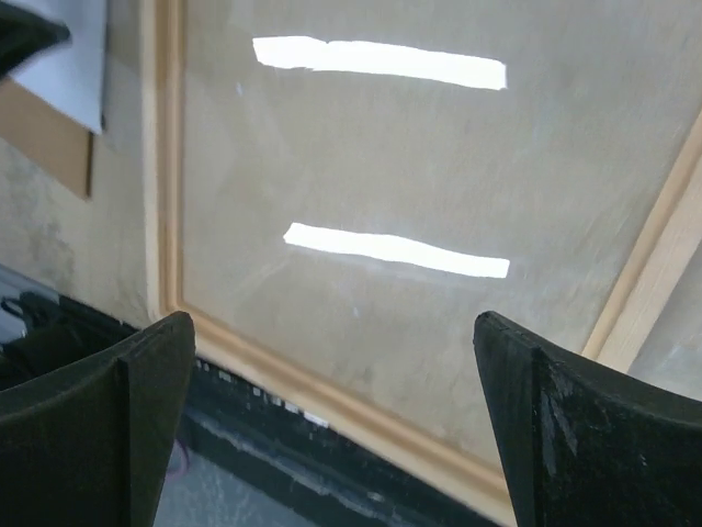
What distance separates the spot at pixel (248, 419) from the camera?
16.3 inches
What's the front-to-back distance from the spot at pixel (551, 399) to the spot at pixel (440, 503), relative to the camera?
9.3 inches
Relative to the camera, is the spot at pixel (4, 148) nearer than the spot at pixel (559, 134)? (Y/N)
N
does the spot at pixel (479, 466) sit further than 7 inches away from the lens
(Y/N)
Y
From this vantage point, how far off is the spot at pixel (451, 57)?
9.5 inches
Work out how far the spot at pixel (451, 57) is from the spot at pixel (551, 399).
7.6 inches
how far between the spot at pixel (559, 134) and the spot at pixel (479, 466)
8.3 inches
